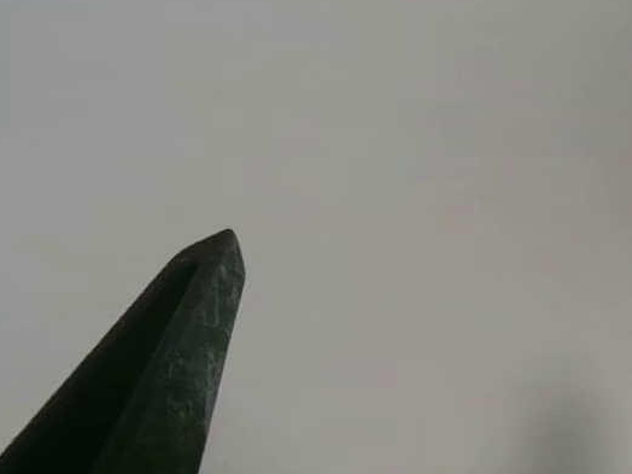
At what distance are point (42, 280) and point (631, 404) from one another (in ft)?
0.618

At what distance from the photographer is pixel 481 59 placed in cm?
25.4

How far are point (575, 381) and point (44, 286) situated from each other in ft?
0.563

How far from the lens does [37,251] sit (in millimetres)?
278

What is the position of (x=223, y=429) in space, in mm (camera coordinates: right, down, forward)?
(-25, 55, 225)

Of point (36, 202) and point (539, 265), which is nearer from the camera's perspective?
point (539, 265)

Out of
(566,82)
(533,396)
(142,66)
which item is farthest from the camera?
(142,66)

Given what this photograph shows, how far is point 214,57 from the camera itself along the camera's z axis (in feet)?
0.963

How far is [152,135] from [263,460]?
0.406 feet

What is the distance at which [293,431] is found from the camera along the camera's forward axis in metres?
0.218

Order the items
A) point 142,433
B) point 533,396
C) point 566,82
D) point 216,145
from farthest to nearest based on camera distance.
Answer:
point 216,145 → point 566,82 → point 533,396 → point 142,433

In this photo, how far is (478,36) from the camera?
0.260 metres

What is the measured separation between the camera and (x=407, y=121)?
0.253m

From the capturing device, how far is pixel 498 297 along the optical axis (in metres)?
0.215

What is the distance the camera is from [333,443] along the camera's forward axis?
21.2cm

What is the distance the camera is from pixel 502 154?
236 millimetres

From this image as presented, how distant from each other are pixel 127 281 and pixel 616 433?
15.7 cm

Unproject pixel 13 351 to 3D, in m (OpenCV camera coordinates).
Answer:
(-0.091, 0.036, 0.262)

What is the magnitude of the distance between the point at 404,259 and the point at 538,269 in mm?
40

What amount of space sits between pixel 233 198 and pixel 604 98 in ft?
0.401

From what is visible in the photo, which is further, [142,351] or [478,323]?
[478,323]

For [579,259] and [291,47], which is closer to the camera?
[579,259]

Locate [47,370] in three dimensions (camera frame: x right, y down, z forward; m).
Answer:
(-0.080, 0.041, 0.255)
